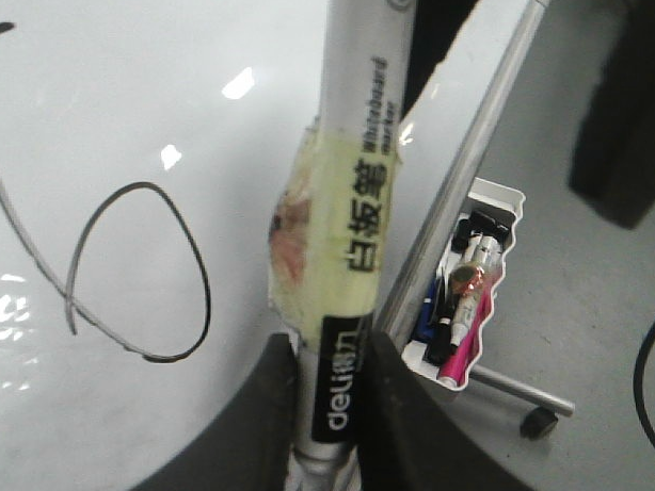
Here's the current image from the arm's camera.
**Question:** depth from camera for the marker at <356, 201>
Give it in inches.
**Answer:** Roughly 3.2 in.

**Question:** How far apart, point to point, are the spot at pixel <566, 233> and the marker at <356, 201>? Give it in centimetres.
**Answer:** Roughly 145.9 cm.

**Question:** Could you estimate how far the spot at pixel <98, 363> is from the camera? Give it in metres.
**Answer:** Roughly 0.174 m.

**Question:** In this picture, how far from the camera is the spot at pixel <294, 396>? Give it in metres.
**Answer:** Roughly 0.093 m.

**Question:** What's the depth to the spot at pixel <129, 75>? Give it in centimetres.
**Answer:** Roughly 19.7 cm.

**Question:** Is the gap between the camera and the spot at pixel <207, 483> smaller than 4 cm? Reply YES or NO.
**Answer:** NO.

